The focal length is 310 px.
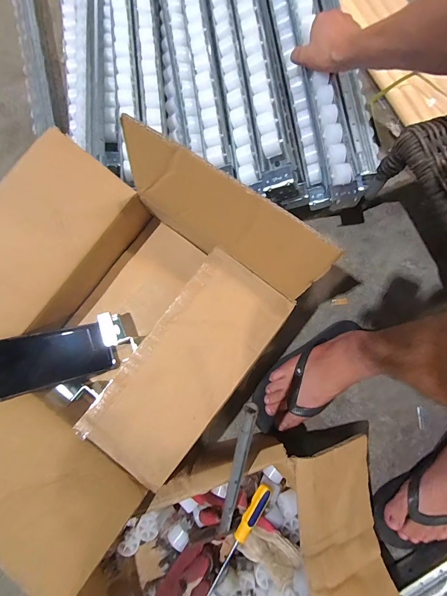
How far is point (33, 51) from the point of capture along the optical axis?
665 mm

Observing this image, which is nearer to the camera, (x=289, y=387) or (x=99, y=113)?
(x=289, y=387)

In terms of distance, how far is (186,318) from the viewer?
1.426ft

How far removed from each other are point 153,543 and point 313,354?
400 mm

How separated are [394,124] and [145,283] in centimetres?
62.3

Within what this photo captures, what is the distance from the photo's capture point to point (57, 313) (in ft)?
1.559

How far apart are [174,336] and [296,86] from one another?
0.515 meters

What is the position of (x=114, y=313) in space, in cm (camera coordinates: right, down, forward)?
(-17.9, 2.5, 50.7)

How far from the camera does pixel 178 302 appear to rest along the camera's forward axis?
17.13 inches

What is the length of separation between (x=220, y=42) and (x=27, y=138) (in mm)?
436

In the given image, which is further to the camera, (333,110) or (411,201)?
(411,201)

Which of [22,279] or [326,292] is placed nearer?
[22,279]

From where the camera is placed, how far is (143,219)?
1.677 feet

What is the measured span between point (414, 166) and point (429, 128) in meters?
0.049

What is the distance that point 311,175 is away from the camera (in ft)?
1.803

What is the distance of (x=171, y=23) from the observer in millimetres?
589

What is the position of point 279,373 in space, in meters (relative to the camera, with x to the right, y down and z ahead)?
(0.097, 0.131, 0.536)

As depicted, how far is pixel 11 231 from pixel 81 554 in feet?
1.307

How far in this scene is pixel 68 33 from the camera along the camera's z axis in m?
0.667

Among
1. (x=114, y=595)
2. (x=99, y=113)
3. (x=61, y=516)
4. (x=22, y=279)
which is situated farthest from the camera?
(x=99, y=113)

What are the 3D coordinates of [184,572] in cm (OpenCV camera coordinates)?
(-5.6, 39.7, 44.5)

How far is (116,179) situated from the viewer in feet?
1.426

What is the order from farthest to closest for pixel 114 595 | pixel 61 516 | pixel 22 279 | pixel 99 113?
pixel 99 113, pixel 114 595, pixel 22 279, pixel 61 516
